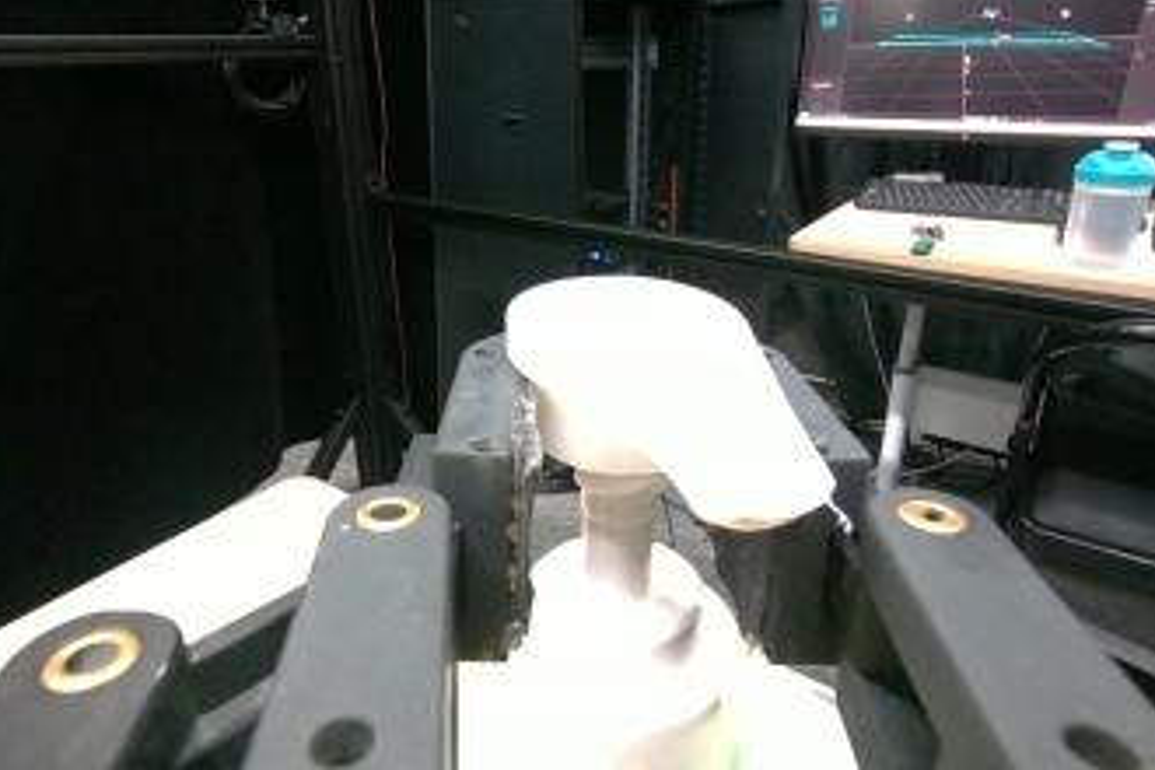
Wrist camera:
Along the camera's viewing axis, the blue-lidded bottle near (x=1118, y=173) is 37.2 inches out.
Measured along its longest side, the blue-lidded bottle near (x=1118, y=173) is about 6.5 inches.
